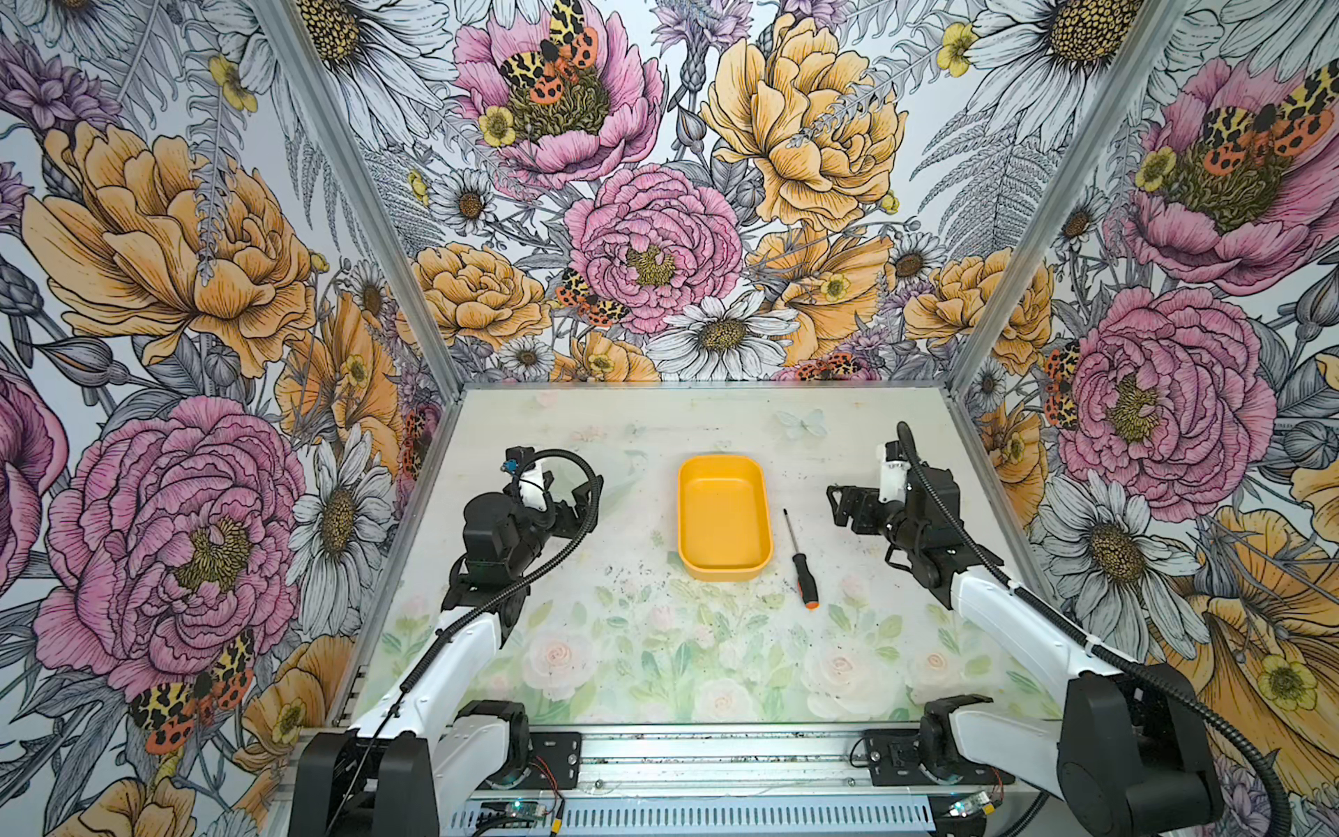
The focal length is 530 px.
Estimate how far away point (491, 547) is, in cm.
62.0
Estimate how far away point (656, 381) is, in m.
1.277
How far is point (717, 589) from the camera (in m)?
0.924
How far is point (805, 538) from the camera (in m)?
0.990
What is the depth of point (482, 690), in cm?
82.1
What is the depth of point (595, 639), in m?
0.872
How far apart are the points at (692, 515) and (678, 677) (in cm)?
29.2
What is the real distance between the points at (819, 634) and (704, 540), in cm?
25.1
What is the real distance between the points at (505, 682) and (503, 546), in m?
0.311
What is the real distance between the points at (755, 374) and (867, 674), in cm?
68.9
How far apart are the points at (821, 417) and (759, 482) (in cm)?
27.5
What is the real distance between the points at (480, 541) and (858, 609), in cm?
62.9
